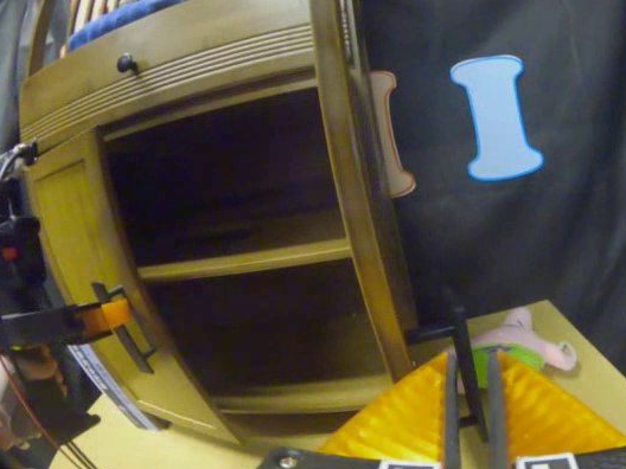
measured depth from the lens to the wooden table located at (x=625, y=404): 14.9 in
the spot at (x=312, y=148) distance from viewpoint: 27.6 in
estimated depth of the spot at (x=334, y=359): 26.4 in
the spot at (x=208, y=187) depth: 30.5 in
